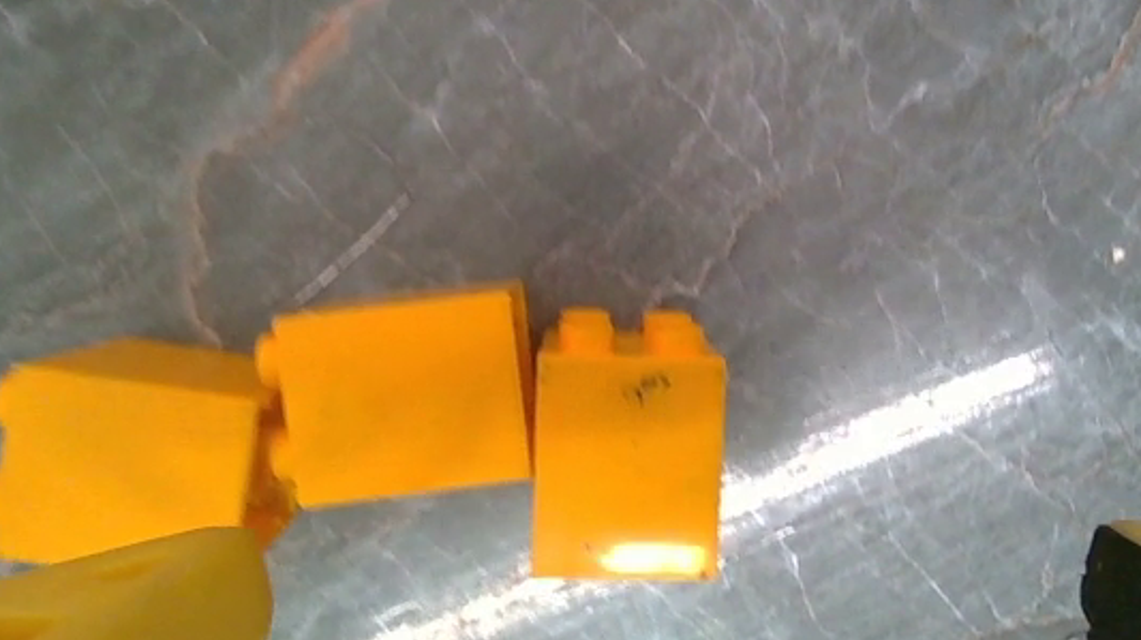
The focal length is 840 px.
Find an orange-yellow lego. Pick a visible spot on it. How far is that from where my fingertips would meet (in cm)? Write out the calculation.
Where the fingertips would meet: pixel (665, 568), depth ≈ 9.4 cm
Orange-yellow lego: pixel (630, 403), depth ≈ 14.0 cm
Ahead = object depth − fingertip depth = 14.0 − 9.4 = 4.6 cm
Right of the fingertips ≈ -0.5 cm
Down from the fingertips ≈ -1.0 cm
Distance = √(ahead² + right² + down²) = √(4.6² + (-0.5)² + (-1.0)²) = 4.7 cm
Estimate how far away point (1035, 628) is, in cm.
18.1
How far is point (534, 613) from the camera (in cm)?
17.2
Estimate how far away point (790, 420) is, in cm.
17.5
